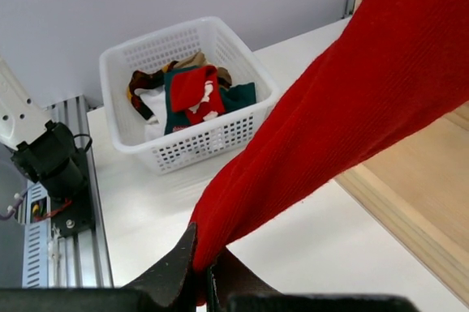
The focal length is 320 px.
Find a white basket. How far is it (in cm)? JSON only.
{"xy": [148, 53], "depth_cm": 68.0}
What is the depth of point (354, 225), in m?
0.42
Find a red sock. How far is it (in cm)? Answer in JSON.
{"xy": [311, 128], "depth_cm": 9.1}
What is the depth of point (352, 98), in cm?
8.8
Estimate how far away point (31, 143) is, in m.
0.43
